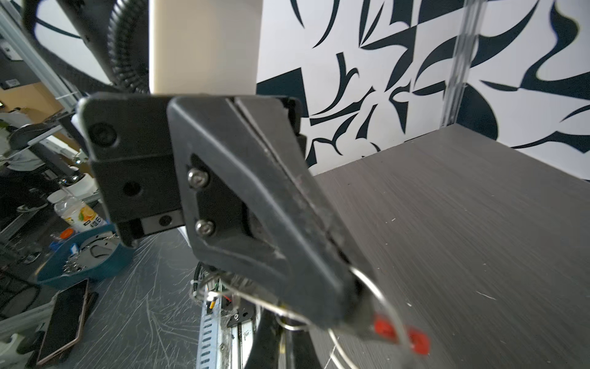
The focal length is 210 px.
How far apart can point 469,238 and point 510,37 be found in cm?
48.4

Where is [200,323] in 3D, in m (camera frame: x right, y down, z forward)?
(-0.166, 0.262, 0.421)

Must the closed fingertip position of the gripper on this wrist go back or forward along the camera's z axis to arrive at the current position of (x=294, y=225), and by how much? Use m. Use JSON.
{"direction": "back", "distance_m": 0.047}

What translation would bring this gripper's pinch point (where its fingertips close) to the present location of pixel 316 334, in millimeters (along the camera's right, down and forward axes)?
(62, 189, 264)

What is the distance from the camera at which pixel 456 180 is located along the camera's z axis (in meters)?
0.51

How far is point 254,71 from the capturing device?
10.4 cm

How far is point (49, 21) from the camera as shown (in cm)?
42.1

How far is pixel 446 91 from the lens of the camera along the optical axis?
671 millimetres

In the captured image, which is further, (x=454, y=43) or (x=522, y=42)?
(x=454, y=43)

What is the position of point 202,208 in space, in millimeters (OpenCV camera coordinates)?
(-31, 8, 81)

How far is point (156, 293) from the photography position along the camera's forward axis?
0.50m

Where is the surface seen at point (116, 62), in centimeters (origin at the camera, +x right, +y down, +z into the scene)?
(-9.4, -6.7, 11.8)

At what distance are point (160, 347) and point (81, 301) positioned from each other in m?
0.28

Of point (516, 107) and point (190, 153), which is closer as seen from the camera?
point (190, 153)

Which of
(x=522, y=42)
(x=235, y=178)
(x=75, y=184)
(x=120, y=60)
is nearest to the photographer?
(x=235, y=178)

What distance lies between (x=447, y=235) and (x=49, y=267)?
102.9 centimetres

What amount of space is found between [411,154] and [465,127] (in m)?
0.24

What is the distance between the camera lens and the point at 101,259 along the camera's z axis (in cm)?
60.7

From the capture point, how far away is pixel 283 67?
550mm

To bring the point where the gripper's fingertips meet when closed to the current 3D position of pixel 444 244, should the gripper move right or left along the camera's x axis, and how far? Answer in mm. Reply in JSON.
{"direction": "right", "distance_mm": 325}

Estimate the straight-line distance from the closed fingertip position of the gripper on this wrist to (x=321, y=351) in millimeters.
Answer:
325

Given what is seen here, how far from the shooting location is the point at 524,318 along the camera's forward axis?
30.4cm

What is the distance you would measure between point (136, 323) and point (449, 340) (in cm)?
59.7

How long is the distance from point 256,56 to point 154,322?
55.1cm

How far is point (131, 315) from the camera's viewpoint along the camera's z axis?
476mm

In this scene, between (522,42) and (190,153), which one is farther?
(522,42)

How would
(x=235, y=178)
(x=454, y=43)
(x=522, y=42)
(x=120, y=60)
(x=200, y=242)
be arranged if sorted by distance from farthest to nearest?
1. (x=454, y=43)
2. (x=522, y=42)
3. (x=120, y=60)
4. (x=200, y=242)
5. (x=235, y=178)
